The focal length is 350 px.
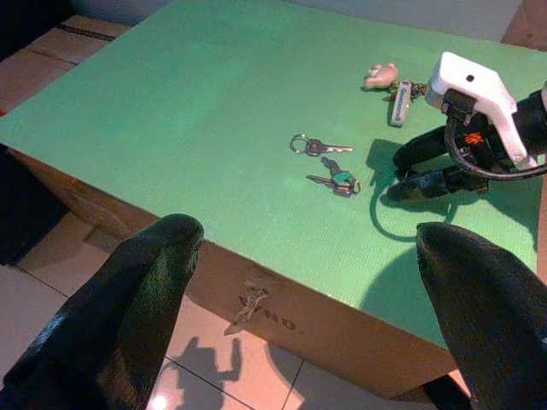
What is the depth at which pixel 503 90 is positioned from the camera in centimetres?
25.1

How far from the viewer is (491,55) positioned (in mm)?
483

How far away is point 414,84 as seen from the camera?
44.2 cm

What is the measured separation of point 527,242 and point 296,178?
0.226 metres

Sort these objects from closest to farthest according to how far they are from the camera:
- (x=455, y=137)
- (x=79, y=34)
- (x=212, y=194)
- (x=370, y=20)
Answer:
(x=455, y=137) < (x=212, y=194) < (x=370, y=20) < (x=79, y=34)

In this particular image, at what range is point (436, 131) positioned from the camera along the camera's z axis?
31.8 cm

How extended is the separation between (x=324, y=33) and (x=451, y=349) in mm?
533

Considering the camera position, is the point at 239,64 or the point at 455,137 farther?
the point at 239,64

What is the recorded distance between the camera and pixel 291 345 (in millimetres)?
692

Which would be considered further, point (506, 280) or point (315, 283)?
point (315, 283)

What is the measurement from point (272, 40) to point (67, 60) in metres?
0.449

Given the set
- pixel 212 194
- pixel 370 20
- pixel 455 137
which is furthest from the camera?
pixel 370 20

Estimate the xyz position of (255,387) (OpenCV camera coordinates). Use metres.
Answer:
(-0.046, 0.375, 0.727)

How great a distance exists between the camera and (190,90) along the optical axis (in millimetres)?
446

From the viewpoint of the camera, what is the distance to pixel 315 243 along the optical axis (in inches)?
12.63

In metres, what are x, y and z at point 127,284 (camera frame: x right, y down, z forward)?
(-0.028, 0.014, 0.064)

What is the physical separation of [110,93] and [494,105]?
42.7 centimetres

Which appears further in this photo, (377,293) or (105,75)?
(105,75)

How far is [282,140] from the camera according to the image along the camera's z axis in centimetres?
39.3

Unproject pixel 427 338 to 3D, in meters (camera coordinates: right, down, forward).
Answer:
(0.119, 0.103, 0.274)

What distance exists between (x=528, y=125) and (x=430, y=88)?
0.075 meters

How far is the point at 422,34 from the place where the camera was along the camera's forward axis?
51.6 centimetres
